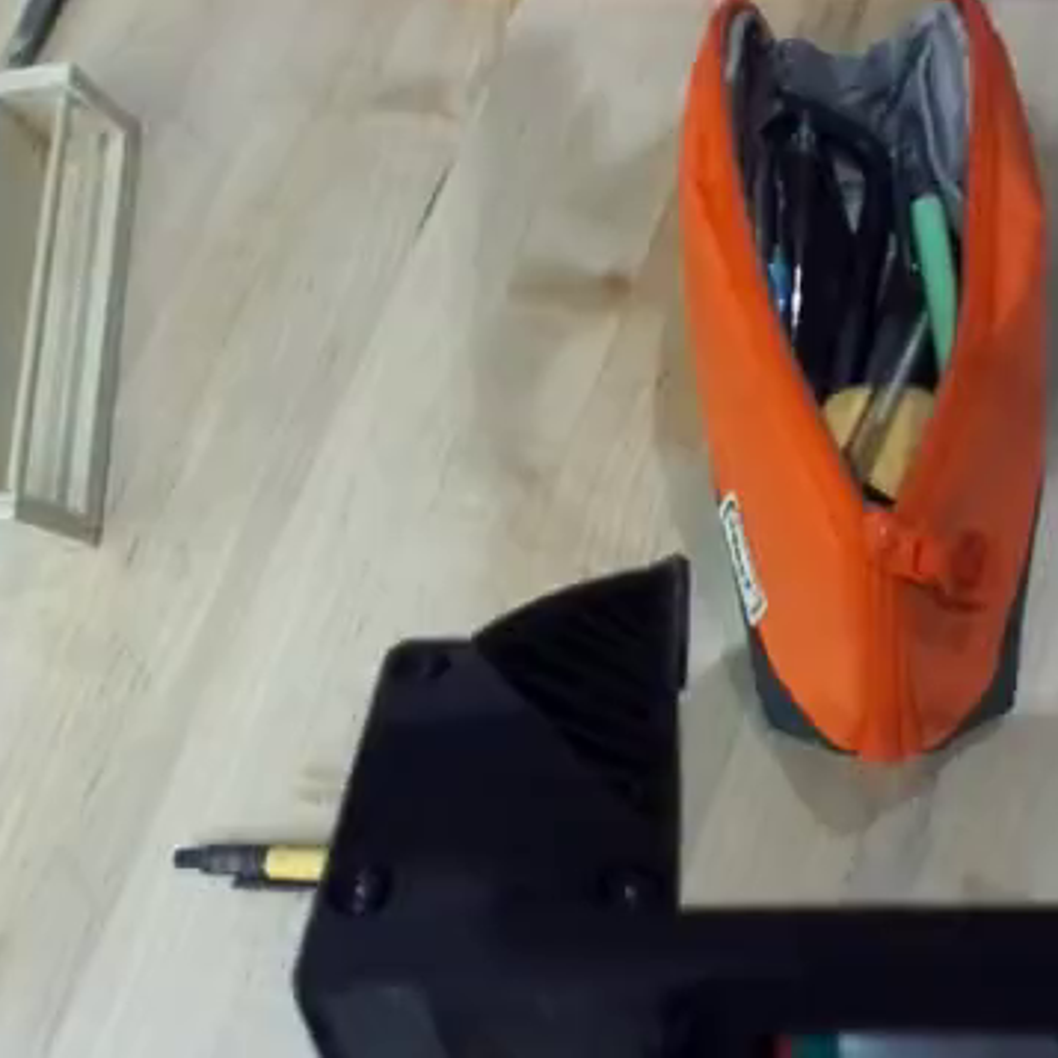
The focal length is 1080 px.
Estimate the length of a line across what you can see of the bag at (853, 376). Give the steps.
Physical size ≈ 9.4 cm
Edges: (697, 376), (1041, 376)
Apparent size = 1041 − 697 = 344 px
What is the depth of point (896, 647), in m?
0.270
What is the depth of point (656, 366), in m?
0.389
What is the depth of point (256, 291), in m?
0.425
